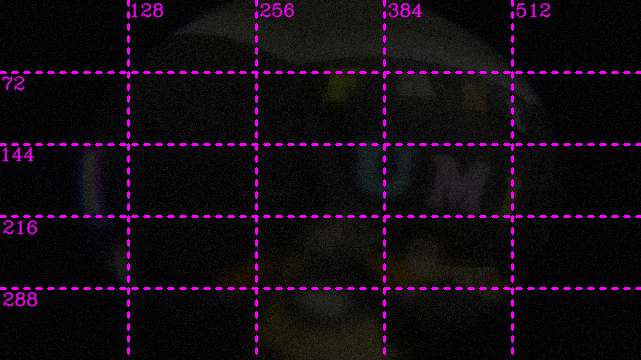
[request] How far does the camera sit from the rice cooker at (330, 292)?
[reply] 15.3 inches.
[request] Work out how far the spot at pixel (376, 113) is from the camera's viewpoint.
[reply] Roughly 30.6 inches.
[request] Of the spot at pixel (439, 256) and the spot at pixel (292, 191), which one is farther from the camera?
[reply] The spot at pixel (292, 191) lies farther out.
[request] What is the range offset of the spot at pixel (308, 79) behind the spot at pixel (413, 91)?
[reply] 14.6 inches.
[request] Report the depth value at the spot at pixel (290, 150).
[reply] Estimated at 40.8 inches.
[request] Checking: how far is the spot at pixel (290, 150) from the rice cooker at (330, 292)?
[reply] 36.9 inches or so.
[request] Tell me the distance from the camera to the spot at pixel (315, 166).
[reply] Its depth is about 37.2 inches.
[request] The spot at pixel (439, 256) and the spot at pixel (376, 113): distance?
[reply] Close to 37.9 inches.
